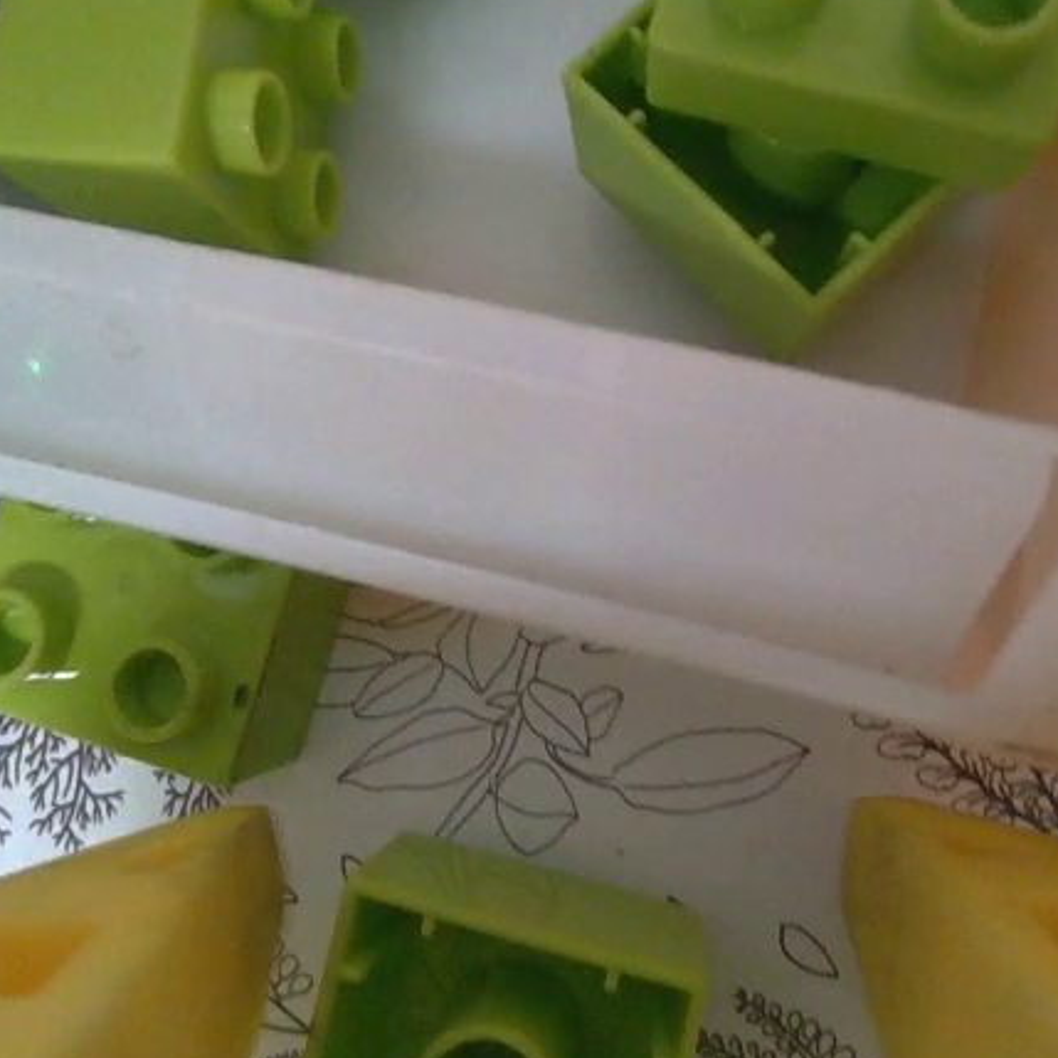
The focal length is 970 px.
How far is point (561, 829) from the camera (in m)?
0.103
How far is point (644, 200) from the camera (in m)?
0.092
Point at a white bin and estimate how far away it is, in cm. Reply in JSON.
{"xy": [1034, 553], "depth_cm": 6.1}
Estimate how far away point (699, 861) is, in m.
0.101
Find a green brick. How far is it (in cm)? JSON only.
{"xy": [903, 35], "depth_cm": 7.2}
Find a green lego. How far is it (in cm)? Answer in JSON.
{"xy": [477, 960], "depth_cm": 9.6}
